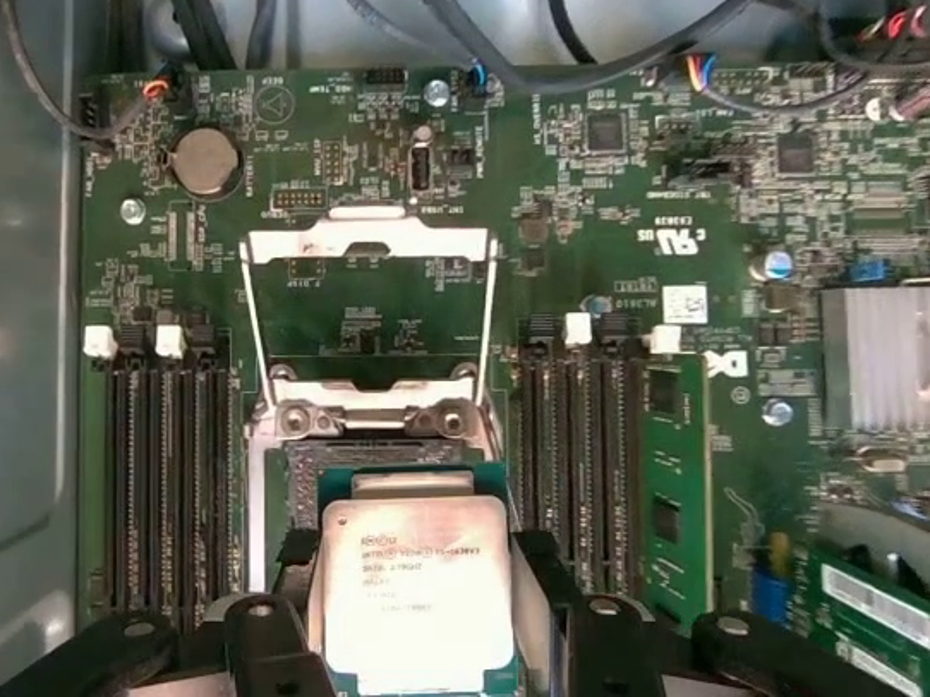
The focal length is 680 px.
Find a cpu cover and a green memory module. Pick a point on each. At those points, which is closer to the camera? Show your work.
Cpu cover: pixel (369, 241), depth ≈ 20.6 cm
Green memory module: pixel (668, 490), depth ≈ 18.4 cm
Depths: 18.4 < 20.6
Answer: green memory module
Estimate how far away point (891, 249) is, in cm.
20.5
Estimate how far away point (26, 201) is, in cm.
18.5
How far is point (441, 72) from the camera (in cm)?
21.1
